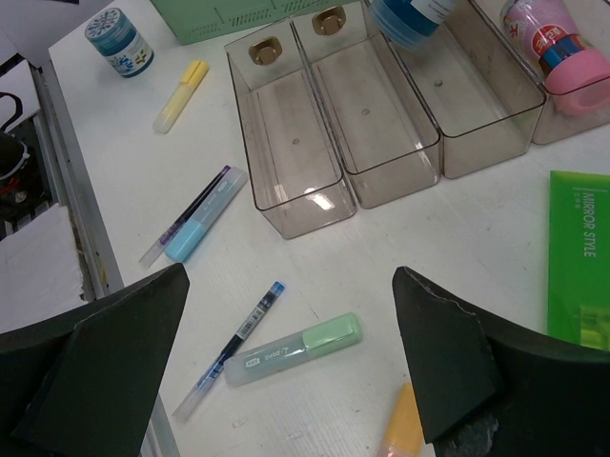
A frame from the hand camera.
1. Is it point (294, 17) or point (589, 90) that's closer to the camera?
point (589, 90)
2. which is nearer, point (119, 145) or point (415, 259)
point (415, 259)
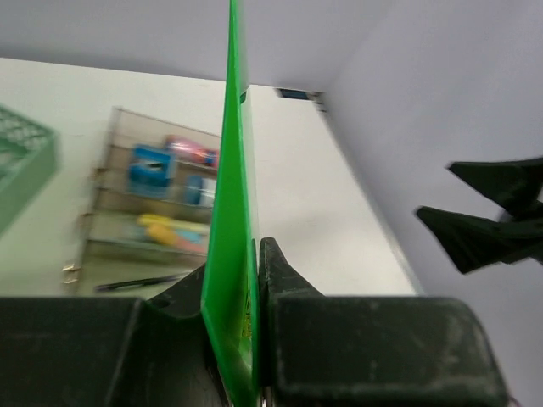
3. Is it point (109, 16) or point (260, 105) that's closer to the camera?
point (109, 16)
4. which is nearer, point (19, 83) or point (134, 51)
point (19, 83)
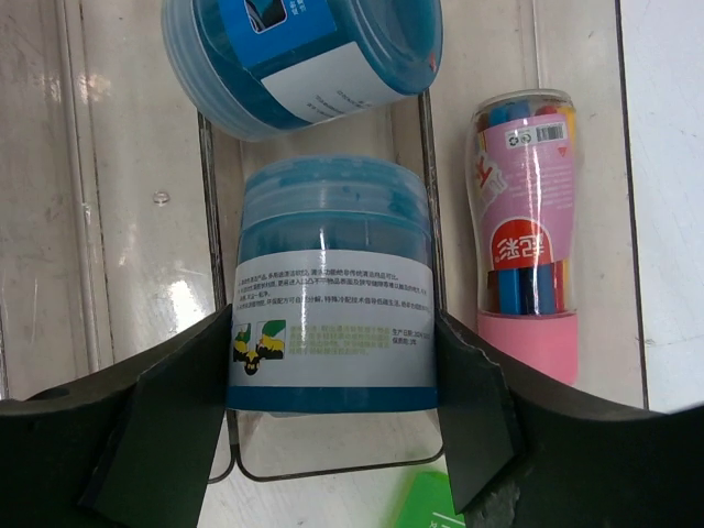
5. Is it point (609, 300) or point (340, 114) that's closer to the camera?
point (340, 114)
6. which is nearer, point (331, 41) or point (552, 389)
point (552, 389)
